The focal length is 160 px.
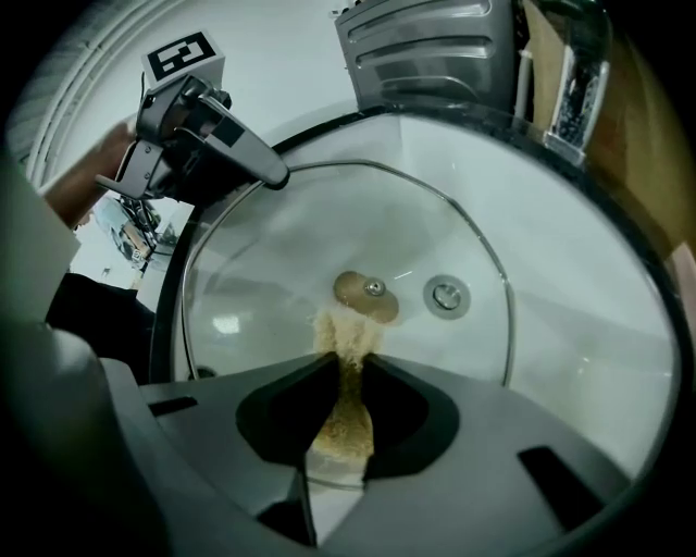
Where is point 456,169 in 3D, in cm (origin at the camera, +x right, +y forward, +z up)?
(13.0, 16.1, 13.1)

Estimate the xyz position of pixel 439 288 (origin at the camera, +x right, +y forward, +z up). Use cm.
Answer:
(11.3, 19.3, -1.6)

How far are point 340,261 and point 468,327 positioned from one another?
176mm

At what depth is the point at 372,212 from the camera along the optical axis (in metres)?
0.228

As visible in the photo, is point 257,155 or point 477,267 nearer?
point 257,155

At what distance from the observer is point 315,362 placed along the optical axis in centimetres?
8.5

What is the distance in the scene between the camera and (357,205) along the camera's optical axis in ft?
0.743

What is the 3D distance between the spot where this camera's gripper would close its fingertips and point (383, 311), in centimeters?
7.9

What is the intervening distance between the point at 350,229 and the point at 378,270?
0.229 feet

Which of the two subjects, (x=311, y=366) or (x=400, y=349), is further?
(x=400, y=349)

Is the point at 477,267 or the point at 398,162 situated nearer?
the point at 477,267

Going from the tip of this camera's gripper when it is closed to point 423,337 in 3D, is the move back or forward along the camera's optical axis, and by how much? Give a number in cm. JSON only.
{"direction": "forward", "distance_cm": 6.2}

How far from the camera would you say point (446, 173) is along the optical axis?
0.177m

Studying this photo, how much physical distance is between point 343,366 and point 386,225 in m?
0.190

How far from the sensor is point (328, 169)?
0.210 meters

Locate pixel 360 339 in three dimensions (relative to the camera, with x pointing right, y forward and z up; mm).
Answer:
(6, 102, -41)

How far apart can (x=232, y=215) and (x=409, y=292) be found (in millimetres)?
251

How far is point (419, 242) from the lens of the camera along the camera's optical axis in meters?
0.218

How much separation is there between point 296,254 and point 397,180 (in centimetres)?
19.0

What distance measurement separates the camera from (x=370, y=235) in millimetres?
223

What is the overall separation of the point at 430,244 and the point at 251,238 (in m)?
0.243

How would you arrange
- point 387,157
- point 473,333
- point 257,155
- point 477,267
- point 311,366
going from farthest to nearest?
point 387,157
point 477,267
point 473,333
point 257,155
point 311,366

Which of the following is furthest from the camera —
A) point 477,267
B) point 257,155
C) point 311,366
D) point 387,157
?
point 387,157

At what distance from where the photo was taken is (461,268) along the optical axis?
0.639 feet

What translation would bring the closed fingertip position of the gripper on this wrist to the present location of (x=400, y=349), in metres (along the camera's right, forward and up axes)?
(0.061, 0.057, -0.026)

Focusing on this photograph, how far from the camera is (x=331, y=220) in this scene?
0.728 ft

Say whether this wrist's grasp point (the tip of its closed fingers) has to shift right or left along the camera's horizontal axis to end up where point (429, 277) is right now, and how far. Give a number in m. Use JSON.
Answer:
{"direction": "right", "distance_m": 0.108}
